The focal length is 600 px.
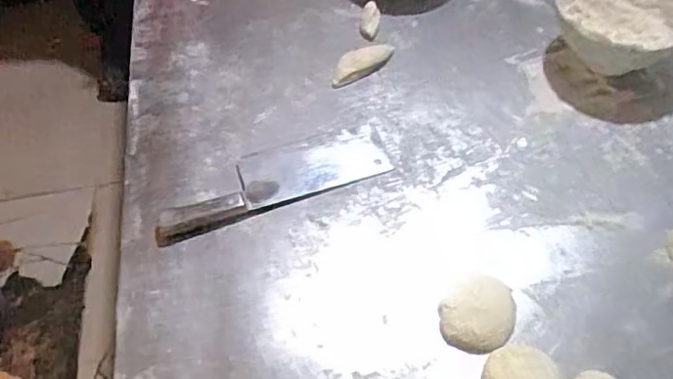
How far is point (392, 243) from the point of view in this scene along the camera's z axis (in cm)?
64.9

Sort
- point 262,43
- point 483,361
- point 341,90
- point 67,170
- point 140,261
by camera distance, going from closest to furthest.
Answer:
point 483,361 → point 140,261 → point 341,90 → point 262,43 → point 67,170

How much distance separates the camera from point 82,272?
157.4 cm

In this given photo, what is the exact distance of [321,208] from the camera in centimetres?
67.7

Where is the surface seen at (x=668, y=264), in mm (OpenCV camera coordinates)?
(338, 76, 608)

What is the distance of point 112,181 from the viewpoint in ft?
5.837

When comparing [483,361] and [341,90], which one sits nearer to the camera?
[483,361]

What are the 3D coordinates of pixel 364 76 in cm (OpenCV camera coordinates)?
(3.7, -14.8, 78.2)

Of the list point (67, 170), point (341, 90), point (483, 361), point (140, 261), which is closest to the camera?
point (483, 361)

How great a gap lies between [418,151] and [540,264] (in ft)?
0.635

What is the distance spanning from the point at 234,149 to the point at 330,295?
0.768ft

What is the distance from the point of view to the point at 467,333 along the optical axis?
0.576m

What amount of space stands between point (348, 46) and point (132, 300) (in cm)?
43.8

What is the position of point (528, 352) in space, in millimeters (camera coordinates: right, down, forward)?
(178, 151, 554)

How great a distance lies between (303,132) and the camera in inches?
29.22

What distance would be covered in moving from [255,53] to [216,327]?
411 millimetres

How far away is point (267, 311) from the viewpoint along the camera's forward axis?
2.002ft

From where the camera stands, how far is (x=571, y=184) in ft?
2.200

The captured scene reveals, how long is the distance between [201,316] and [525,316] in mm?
325

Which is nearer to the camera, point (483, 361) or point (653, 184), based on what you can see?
point (483, 361)

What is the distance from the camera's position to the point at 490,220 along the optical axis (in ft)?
2.138

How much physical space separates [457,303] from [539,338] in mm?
83

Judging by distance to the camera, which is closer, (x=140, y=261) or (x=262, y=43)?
(x=140, y=261)
